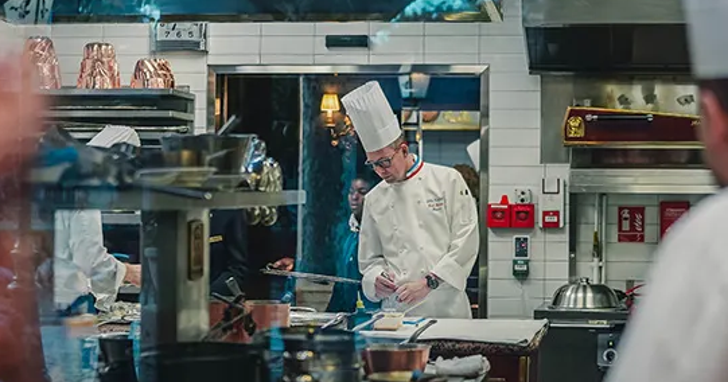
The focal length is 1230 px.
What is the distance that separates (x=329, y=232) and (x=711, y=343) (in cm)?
515

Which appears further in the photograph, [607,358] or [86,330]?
[607,358]

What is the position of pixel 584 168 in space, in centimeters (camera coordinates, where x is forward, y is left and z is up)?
(581, -105, 11)

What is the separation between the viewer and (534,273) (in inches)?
236

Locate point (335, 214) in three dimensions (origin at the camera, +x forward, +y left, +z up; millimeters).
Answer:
(6337, 143, -121)

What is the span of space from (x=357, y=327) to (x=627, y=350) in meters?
2.72

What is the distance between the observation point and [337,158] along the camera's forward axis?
249 inches

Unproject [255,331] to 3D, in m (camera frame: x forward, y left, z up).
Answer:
(2.90, 0.25, -0.33)

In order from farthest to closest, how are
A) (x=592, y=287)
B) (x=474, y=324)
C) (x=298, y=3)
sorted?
1. (x=298, y=3)
2. (x=592, y=287)
3. (x=474, y=324)

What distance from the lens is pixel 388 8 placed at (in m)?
6.14

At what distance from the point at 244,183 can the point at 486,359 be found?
4.26ft

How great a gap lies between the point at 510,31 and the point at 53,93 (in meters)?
2.19

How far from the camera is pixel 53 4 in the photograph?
21.1ft

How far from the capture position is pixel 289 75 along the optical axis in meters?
6.31

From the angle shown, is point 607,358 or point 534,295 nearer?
point 607,358

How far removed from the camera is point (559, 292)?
5.20 metres

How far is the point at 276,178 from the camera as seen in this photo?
2.81 m

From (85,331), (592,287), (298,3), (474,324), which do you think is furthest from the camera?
(298,3)

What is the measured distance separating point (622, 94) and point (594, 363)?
151 cm

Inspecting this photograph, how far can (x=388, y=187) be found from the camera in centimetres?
551

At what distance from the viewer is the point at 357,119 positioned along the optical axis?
529 cm

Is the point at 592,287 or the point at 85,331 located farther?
the point at 592,287

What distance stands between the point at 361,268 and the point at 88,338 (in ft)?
8.64
